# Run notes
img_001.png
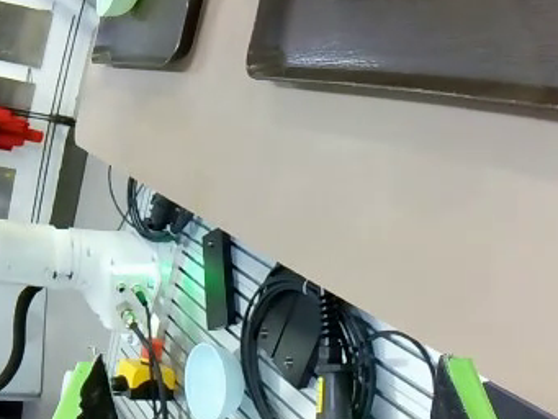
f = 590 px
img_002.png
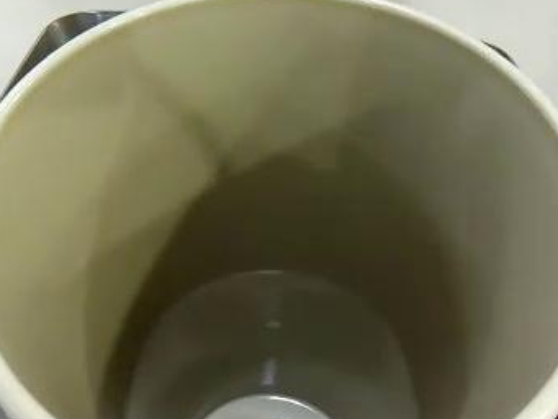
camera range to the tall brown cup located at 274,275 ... 16.3 centimetres
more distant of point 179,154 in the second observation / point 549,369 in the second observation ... point 179,154 in the second observation
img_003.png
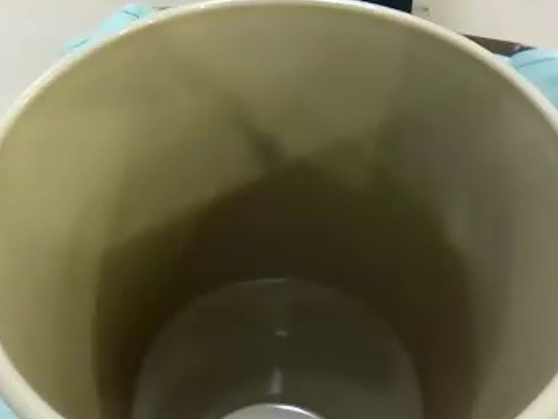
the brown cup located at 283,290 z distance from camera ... 16.1 centimetres
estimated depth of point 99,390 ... 11.8 centimetres
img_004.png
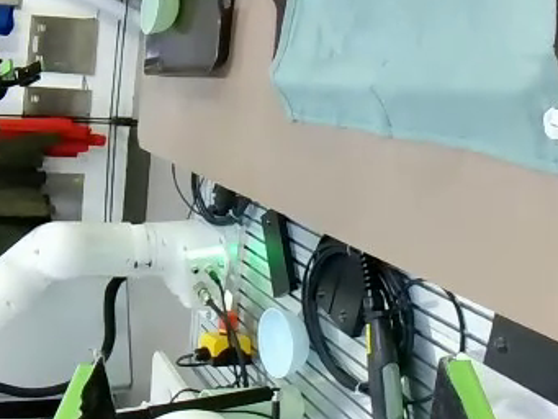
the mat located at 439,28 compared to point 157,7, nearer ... the mat located at 439,28
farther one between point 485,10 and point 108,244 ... point 108,244
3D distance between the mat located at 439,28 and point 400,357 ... 42.2 centimetres
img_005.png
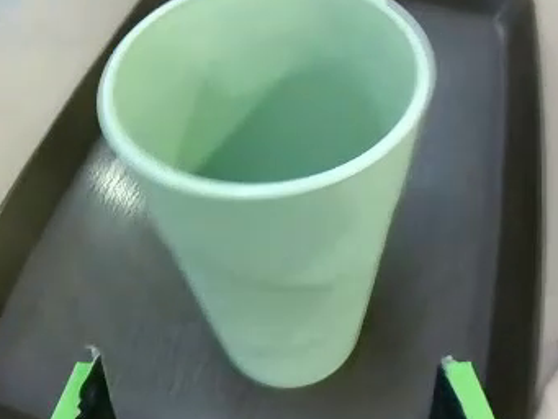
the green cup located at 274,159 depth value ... 23.1 centimetres
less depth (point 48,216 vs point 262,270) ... point 262,270
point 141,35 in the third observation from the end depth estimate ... 10.4 centimetres
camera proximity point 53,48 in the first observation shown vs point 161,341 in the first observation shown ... point 161,341 in the first observation shown
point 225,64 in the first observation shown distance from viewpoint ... 65.6 centimetres
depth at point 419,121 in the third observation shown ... 11.3 centimetres
